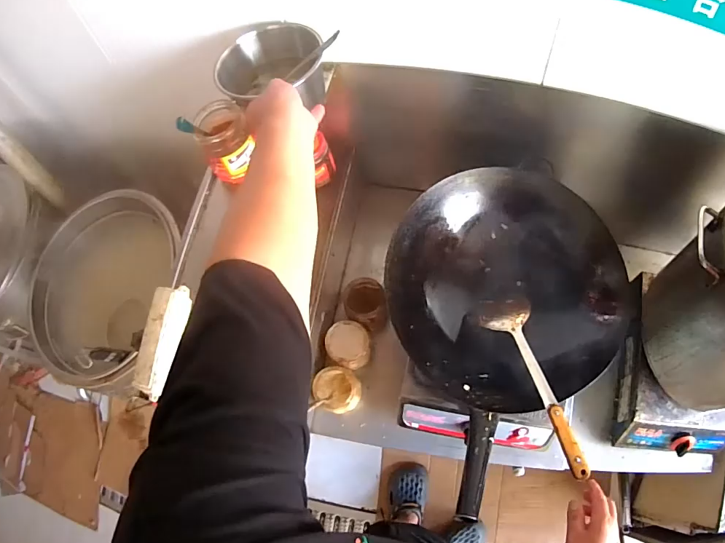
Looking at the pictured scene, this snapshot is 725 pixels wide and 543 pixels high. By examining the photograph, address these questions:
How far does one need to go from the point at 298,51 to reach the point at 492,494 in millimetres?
1255

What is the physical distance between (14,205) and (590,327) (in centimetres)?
121.7

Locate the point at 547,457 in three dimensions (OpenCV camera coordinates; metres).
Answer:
(0.338, 0.342, 0.728)

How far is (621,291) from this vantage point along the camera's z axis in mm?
632

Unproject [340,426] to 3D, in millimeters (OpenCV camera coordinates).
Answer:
(-45, 296, 826)

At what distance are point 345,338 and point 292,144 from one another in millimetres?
453

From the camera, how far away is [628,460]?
30.78 inches

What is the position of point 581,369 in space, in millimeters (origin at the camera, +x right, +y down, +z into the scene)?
(319, 144, 594)

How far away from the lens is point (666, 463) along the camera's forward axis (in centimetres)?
76.2

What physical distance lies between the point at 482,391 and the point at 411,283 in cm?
20.0

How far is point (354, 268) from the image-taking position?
3.120 ft

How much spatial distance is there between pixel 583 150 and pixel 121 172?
0.972m

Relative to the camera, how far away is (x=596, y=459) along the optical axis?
0.784 metres

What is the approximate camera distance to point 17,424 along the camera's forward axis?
1464 millimetres

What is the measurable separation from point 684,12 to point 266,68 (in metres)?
0.604

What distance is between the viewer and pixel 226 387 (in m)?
0.240

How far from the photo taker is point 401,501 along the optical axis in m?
1.167

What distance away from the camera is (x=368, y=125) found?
1004 mm
